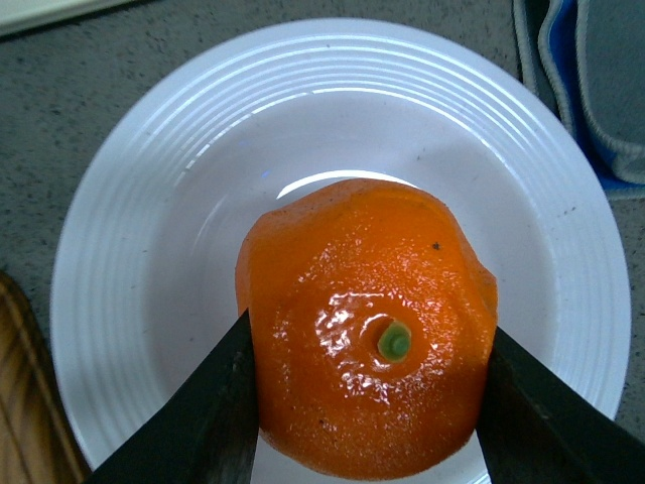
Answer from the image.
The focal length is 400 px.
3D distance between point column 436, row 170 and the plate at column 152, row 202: 12 cm
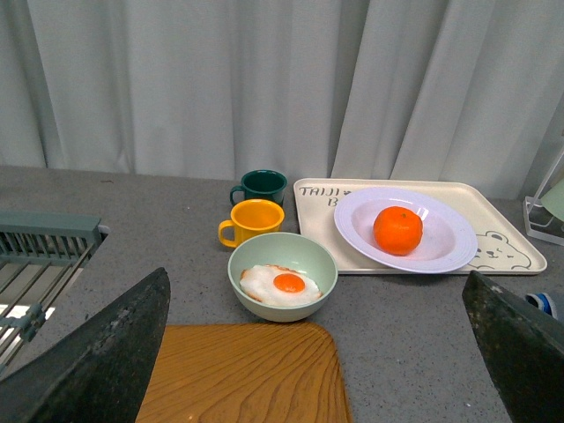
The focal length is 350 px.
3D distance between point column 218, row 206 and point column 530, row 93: 58 cm
